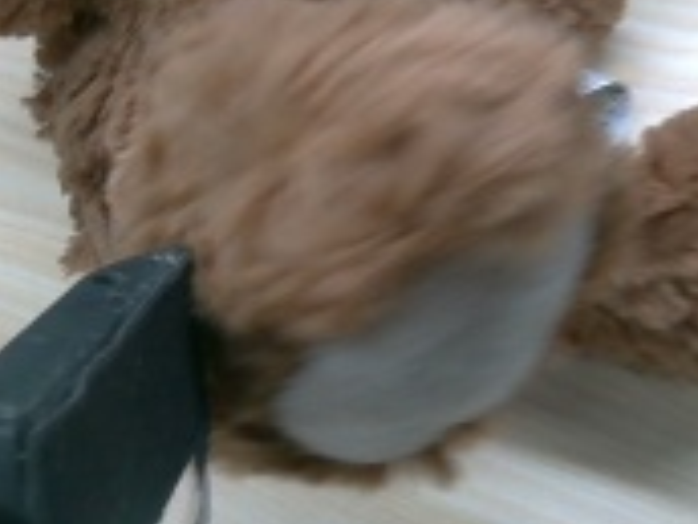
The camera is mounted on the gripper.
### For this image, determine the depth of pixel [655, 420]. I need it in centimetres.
Roughly 22.8 centimetres.

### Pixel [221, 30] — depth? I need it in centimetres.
It's roughly 12.9 centimetres from the lens.

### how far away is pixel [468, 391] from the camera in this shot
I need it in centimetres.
12.8 centimetres, roughly.

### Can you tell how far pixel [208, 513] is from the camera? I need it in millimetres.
About 253 millimetres.

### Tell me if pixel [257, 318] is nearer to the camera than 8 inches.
Yes

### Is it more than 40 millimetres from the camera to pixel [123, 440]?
Yes

